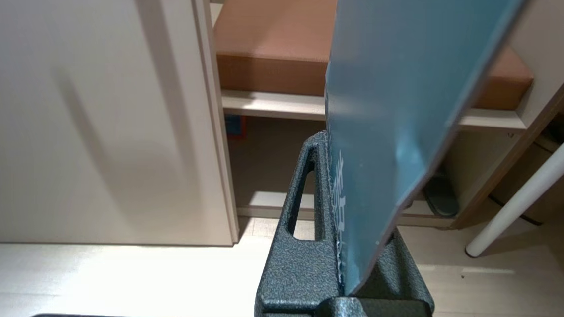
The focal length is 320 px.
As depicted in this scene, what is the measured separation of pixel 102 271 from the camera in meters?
0.87

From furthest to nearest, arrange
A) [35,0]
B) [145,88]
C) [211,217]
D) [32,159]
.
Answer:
[211,217], [32,159], [145,88], [35,0]

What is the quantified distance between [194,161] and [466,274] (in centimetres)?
80.9

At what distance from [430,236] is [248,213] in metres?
0.56

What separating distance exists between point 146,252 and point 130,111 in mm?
492

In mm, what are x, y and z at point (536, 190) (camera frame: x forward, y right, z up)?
(683, 571, -72)

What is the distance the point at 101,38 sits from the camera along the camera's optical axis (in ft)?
1.57

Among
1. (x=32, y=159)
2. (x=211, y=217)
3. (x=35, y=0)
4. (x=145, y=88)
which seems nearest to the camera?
(x=35, y=0)

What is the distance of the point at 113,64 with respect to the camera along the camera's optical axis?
510mm

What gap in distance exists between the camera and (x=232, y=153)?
1.08m

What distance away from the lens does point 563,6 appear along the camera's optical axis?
0.59m

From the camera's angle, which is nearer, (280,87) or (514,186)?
(280,87)

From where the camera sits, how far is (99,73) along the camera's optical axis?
52.0 centimetres

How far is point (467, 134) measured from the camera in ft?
2.88

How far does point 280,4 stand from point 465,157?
25.84 inches

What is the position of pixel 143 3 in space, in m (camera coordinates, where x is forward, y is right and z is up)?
(0.442, -0.188, 0.210)

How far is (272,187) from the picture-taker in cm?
100.6

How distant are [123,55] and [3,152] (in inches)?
14.55

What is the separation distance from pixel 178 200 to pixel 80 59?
0.37 meters

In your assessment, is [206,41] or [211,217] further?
[211,217]

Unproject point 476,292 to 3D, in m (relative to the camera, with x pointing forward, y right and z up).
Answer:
(0.851, 0.540, -0.371)

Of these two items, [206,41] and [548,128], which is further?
[548,128]

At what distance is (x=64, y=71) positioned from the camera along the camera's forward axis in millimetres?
518
